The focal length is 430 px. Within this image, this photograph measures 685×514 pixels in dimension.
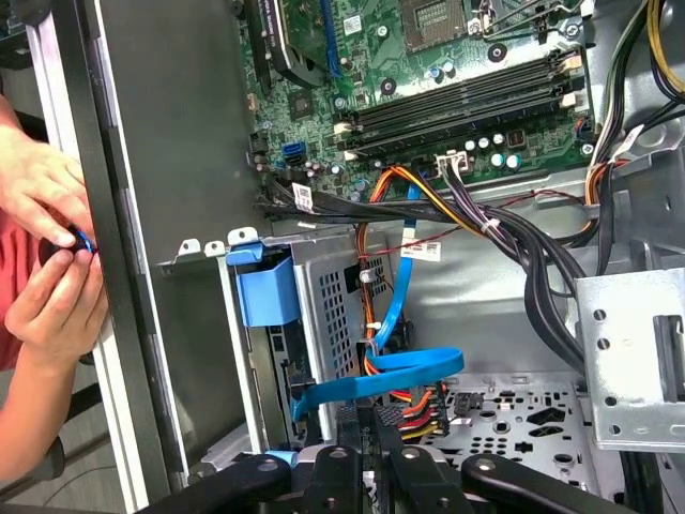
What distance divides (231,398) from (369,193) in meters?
0.18

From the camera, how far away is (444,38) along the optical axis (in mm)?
285

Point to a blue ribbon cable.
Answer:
[402,378]

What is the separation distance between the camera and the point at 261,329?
0.21 m

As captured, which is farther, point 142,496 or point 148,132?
point 142,496

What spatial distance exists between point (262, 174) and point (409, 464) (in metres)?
0.29

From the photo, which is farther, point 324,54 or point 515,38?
point 324,54

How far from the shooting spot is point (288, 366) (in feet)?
0.68

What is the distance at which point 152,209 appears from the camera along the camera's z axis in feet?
0.75

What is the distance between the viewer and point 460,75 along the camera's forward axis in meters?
0.28

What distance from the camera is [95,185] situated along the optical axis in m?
0.22

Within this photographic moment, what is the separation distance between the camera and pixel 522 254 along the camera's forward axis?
225 mm

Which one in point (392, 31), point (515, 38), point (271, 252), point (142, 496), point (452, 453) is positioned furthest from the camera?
point (142, 496)

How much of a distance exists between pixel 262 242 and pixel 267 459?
0.11 m

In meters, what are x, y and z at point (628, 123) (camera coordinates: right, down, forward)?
(0.175, -0.084, 0.255)

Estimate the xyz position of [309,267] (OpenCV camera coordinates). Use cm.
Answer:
(-1.5, 0.3, 21.2)

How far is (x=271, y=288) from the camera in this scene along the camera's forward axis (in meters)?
0.20

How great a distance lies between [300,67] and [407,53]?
79 millimetres
